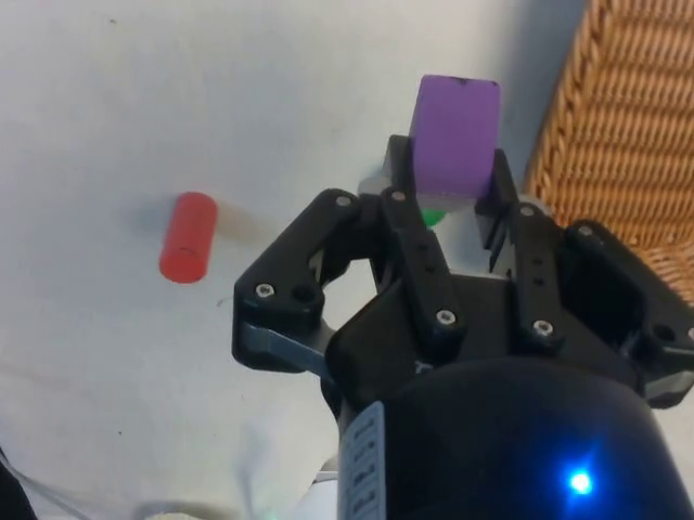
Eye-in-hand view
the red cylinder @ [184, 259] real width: 2.7 cm
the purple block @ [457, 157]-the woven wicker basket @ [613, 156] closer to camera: The purple block
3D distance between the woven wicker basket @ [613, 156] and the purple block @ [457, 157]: 22.7 cm
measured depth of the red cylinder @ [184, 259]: 39.9 cm
